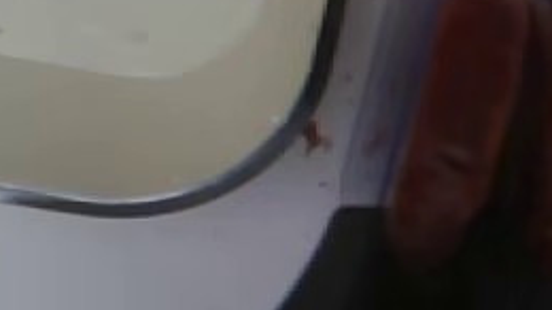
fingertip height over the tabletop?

Around 55 mm.

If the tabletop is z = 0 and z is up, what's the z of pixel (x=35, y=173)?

Around 21 mm.

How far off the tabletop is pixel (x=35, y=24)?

Around 0 mm.

